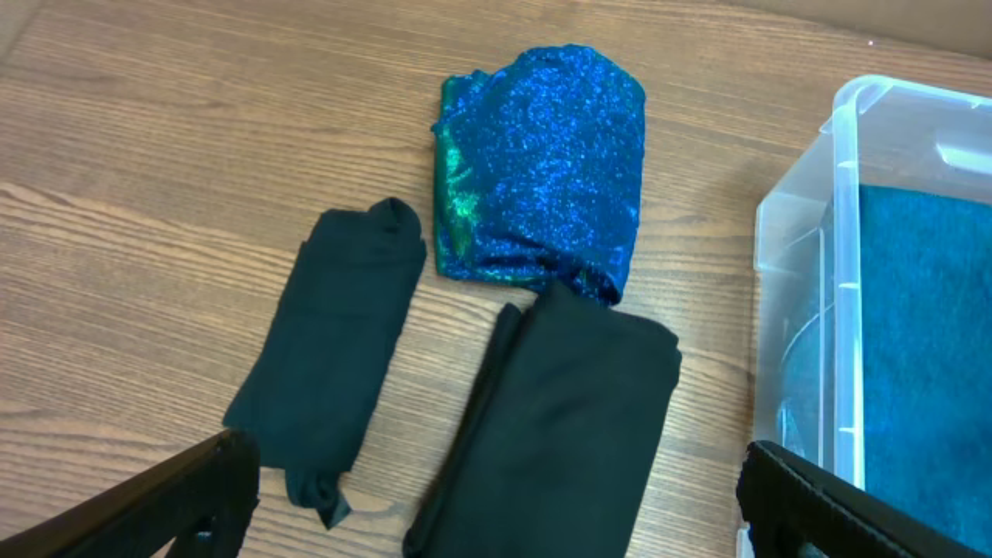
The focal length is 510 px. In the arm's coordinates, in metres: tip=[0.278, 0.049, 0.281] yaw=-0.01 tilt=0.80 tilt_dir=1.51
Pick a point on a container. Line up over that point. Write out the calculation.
Container: pixel (904, 138)
Where the gripper would land: (472, 457)
Error right in the picture ≈ 0.297 m
Error up in the picture ≈ 0.215 m
Picture right, in the arm's axes = (cos(yaw), sin(yaw)) = (cos(-0.01), sin(-0.01)) = (1.000, -0.010)
Picture up, in the arm's axes = (-sin(yaw), cos(yaw)) = (0.010, 1.000)
Move = error right · picture right + error up · picture up = 0.297 · (1.000, -0.010) + 0.215 · (0.010, 1.000) = (0.299, 0.212) m
New position = tip + move = (0.278, 0.049) + (0.299, 0.212) = (0.577, 0.261) m
Distance to move = √(0.299² + 0.212²) = 0.367 m
Lined up already (within 0.02 m)? 0.367 ≥ 0.02, so no
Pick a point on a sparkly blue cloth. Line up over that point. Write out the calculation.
Sparkly blue cloth: pixel (538, 129)
Where the gripper would land: (472, 457)
Error right in the picture ≈ 0.042 m
Error up in the picture ≈ 0.231 m
Picture right, in the arm's axes = (cos(yaw), sin(yaw)) = (cos(-0.01), sin(-0.01)) = (1.000, -0.010)
Picture up, in the arm's axes = (-sin(yaw), cos(yaw)) = (0.010, 1.000)
Move = error right · picture right + error up · picture up = 0.042 · (1.000, -0.010) + 0.231 · (0.010, 1.000) = (0.044, 0.231) m
New position = tip + move = (0.278, 0.049) + (0.044, 0.231) = (0.322, 0.280) m
Distance to move = √(0.044² + 0.231²) = 0.235 m
Lined up already (within 0.02 m)? 0.235 ≥ 0.02, so no
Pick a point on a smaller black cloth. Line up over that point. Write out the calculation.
Smaller black cloth: pixel (301, 408)
Where the gripper would land: (472, 457)
Error right in the picture ≈ -0.119 m
Error up in the picture ≈ 0.031 m
Picture right, in the arm's axes = (cos(yaw), sin(yaw)) = (cos(-0.01), sin(-0.01)) = (1.000, -0.010)
Picture up, in the arm's axes = (-sin(yaw), cos(yaw)) = (0.010, 1.000)
Move = error right · picture right + error up · picture up = -0.119 · (1.000, -0.010) + 0.031 · (0.010, 1.000) = (-0.119, 0.032) m
New position = tip + move = (0.278, 0.049) + (-0.119, 0.032) = (0.159, 0.081) m
Distance to move = √((-0.119)² + 0.032²) = 0.123 m
Lined up already (within 0.02 m)? 0.123 ≥ 0.02, so no
